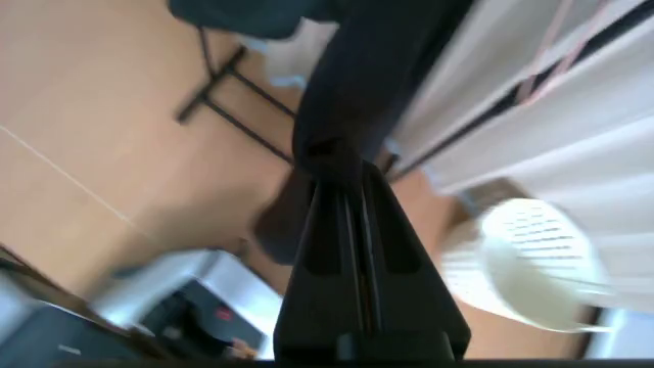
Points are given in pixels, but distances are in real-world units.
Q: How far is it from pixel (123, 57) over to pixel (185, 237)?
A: 0.73 m.
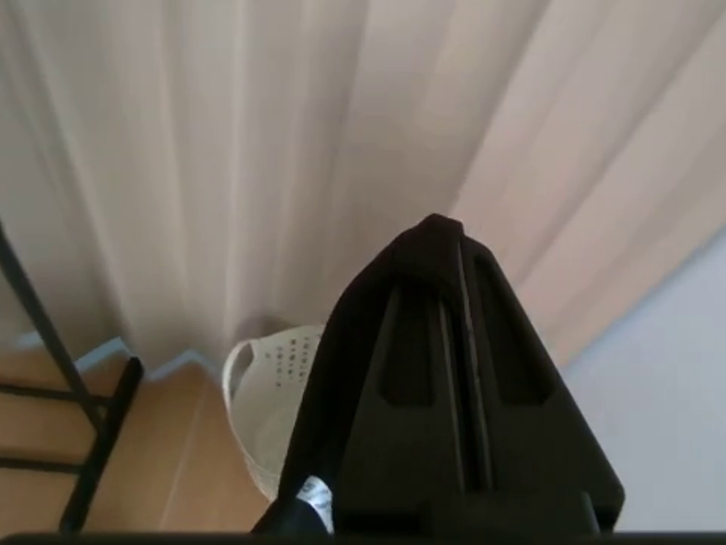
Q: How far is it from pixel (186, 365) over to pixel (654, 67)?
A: 1.25 m.
